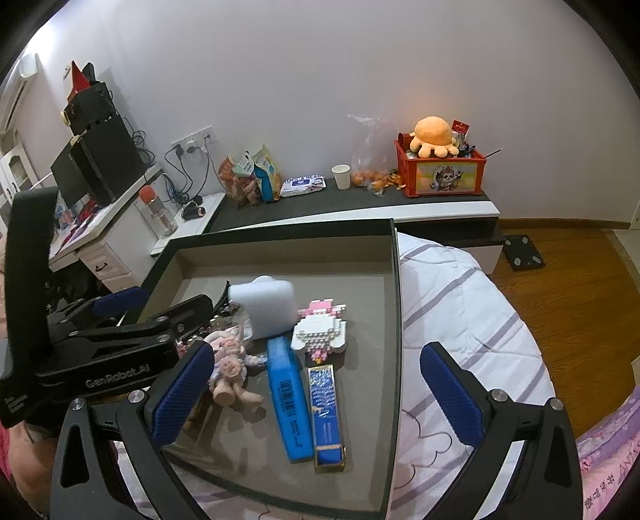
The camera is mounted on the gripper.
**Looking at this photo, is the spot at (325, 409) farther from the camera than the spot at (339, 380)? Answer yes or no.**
no

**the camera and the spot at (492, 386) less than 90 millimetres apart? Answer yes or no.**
no

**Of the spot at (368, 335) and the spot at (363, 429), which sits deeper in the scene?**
the spot at (368, 335)

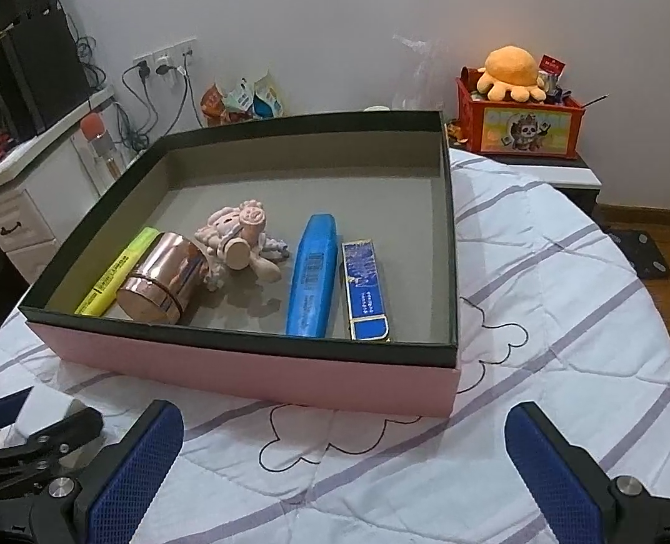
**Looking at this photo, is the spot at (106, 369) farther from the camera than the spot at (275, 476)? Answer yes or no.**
yes

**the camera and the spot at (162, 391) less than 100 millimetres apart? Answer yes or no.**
no

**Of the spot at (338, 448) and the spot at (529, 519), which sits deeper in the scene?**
the spot at (338, 448)

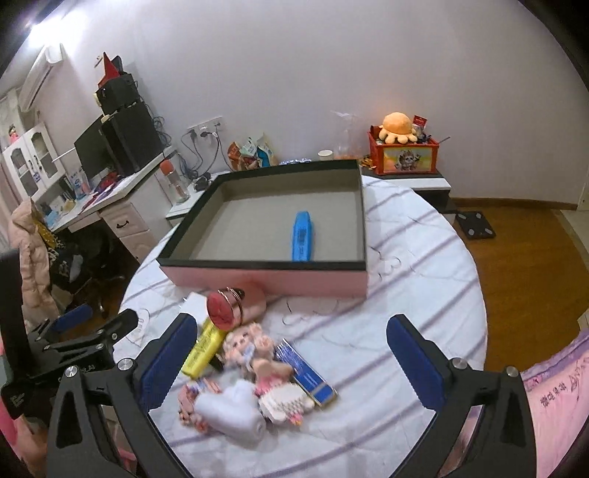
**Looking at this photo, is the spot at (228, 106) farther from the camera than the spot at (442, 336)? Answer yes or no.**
yes

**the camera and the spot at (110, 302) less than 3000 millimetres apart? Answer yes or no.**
yes

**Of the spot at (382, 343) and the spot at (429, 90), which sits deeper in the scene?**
the spot at (429, 90)

